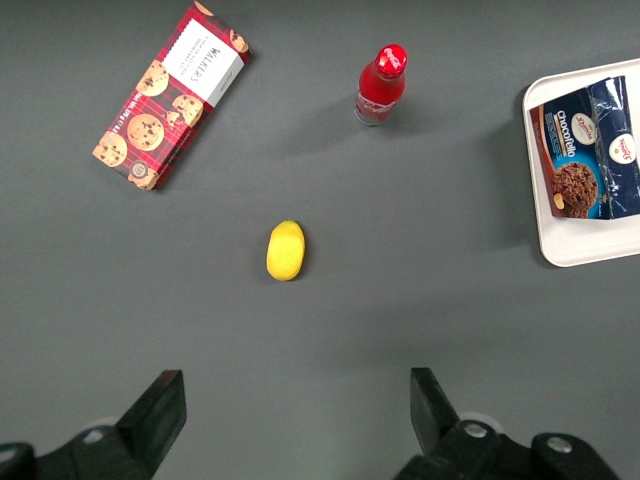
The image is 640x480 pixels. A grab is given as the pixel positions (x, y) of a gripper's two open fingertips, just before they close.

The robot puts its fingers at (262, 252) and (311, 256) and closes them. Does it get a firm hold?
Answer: Yes

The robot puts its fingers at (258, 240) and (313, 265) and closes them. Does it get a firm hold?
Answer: Yes

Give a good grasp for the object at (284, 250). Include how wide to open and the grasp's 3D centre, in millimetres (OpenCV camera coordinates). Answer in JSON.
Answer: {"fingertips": [[263, 247], [312, 251]], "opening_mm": 68, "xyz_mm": [-49, 6, 543]}

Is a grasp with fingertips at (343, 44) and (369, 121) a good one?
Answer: No

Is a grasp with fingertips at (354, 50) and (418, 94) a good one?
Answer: Yes

